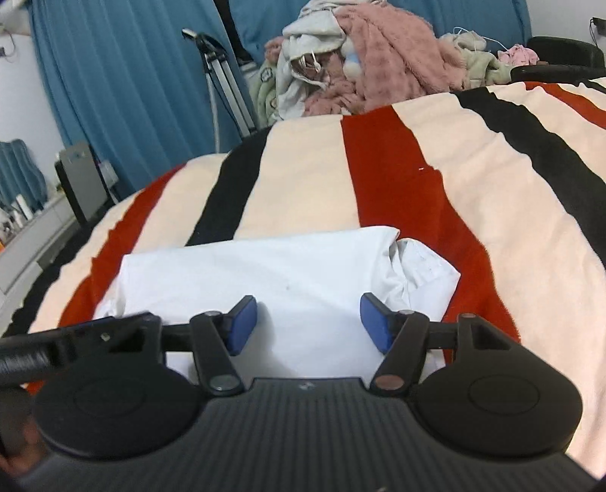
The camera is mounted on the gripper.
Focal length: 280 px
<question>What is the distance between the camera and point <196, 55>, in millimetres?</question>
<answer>1185 millimetres</answer>
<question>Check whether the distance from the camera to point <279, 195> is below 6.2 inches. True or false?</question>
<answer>false</answer>
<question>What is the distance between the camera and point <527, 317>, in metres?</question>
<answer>0.127 metres</answer>
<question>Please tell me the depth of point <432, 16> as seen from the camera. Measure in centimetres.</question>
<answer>103.5 centimetres</answer>
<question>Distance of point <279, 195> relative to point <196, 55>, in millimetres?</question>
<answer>1381 millimetres</answer>
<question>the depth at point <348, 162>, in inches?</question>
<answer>13.1 inches</answer>
